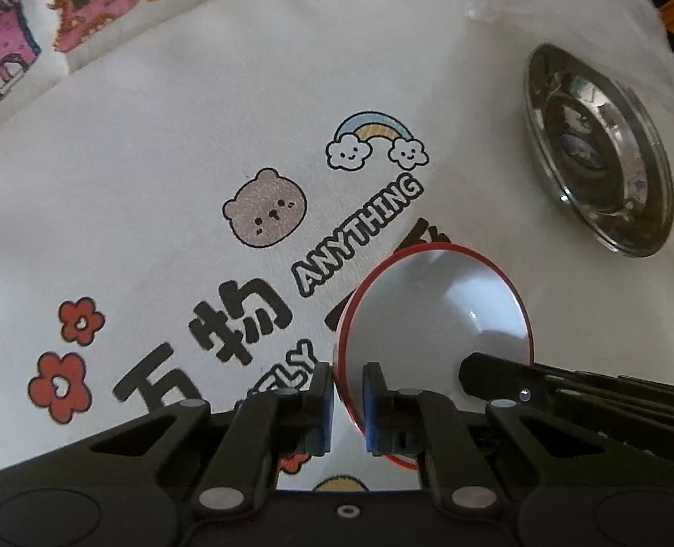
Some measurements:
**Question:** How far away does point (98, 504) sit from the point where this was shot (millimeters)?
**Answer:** 52 millimeters

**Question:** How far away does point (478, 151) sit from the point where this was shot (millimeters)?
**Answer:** 240 millimeters

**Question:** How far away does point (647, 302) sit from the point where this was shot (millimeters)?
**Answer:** 261 millimeters

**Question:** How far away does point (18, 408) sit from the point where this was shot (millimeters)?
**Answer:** 143 millimeters

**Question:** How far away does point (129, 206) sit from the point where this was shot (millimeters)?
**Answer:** 176 millimeters

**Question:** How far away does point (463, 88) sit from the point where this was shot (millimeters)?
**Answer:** 247 millimeters

